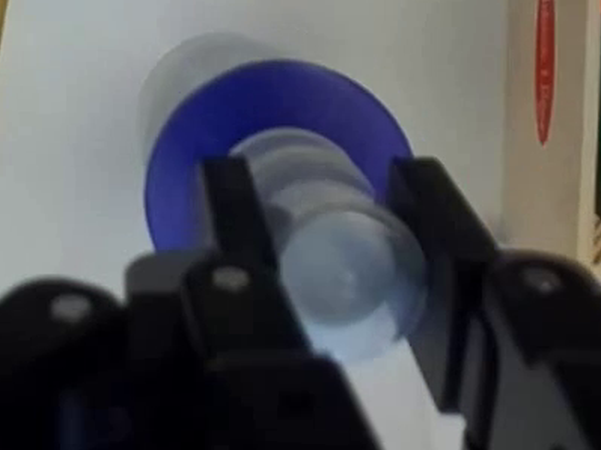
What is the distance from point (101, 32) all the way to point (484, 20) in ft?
0.450

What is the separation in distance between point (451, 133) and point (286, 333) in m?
0.302

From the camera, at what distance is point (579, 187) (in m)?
0.358

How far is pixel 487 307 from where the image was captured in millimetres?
133

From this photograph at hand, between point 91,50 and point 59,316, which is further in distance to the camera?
point 91,50

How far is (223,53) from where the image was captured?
1.274 feet

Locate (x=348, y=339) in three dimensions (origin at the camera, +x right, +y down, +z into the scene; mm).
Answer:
(6, 16, 158)

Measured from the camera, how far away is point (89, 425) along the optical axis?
11.8cm

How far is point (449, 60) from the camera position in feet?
1.333

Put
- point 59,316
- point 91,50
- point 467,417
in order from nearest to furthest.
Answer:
point 59,316 → point 467,417 → point 91,50

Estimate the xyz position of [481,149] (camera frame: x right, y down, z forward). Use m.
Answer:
(0.064, -0.028, 0.416)

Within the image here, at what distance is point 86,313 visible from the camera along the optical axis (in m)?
0.118

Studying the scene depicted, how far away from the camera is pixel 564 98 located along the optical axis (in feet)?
1.197

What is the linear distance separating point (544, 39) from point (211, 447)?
0.975ft

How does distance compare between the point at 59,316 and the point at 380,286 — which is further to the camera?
the point at 380,286

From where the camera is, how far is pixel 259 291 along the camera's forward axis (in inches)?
5.02

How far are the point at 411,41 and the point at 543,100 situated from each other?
0.050m

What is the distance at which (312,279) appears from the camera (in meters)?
0.158

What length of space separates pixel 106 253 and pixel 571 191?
0.157 metres

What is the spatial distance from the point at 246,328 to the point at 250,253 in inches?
0.74

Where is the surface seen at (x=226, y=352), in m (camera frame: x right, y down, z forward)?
(-0.008, 0.013, 0.112)

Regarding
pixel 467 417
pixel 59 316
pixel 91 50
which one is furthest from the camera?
pixel 91 50
